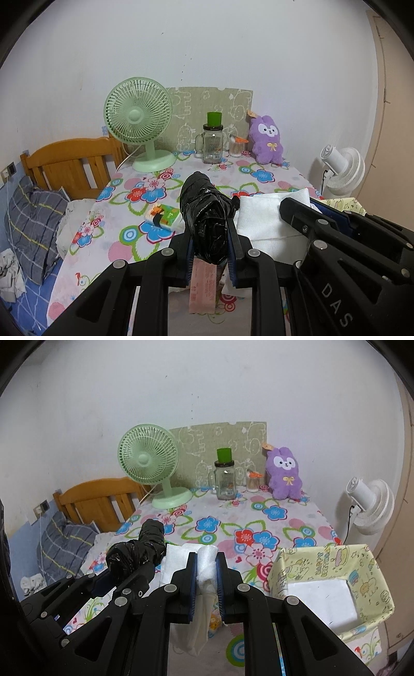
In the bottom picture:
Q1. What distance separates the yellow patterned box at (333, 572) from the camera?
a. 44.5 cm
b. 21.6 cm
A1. b. 21.6 cm

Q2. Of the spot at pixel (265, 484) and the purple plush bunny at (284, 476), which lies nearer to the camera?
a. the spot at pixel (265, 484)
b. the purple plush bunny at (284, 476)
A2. b. the purple plush bunny at (284, 476)

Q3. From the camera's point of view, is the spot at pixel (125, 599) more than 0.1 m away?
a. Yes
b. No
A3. b. No

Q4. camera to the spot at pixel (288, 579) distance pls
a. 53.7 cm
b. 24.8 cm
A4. b. 24.8 cm

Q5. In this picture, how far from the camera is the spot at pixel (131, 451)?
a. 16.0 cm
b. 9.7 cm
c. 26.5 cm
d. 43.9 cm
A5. d. 43.9 cm

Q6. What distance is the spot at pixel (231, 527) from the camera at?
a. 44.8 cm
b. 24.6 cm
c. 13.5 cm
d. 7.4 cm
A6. a. 44.8 cm

